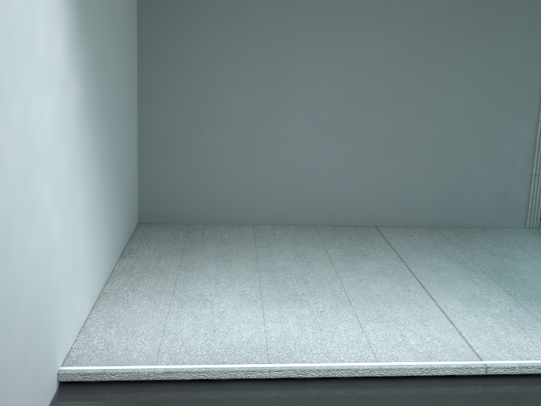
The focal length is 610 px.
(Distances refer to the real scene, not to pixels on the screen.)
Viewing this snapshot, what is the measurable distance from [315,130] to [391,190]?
0.72m

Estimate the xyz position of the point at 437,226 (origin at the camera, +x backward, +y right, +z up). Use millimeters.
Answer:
(-4465, 1239, -175)

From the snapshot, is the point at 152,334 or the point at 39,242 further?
the point at 152,334

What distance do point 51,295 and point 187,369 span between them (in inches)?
23.1

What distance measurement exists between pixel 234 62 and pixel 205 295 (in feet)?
5.60

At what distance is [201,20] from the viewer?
400 centimetres

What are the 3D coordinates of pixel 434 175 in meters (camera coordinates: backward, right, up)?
(-4.36, 1.19, 0.20)

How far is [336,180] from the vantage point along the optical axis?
14.2 feet

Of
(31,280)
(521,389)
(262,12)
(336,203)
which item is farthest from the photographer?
(336,203)

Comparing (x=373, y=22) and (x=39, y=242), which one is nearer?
(x=39, y=242)

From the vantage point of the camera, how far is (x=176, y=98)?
4118 mm

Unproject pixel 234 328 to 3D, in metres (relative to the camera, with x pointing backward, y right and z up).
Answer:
(-2.77, -0.16, -0.56)

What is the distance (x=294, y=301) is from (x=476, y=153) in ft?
6.74

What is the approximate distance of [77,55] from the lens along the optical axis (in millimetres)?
2486

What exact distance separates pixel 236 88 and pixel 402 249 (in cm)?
154

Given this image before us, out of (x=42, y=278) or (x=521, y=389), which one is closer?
(x=42, y=278)

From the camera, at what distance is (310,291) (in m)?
3.21

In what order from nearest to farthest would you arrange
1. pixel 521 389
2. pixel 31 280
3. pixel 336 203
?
pixel 31 280, pixel 521 389, pixel 336 203

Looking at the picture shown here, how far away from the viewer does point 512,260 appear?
3783mm

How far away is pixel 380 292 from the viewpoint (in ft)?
10.6

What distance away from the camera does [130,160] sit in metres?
3.91

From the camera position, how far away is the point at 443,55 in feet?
13.6

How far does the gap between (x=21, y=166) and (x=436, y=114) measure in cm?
310
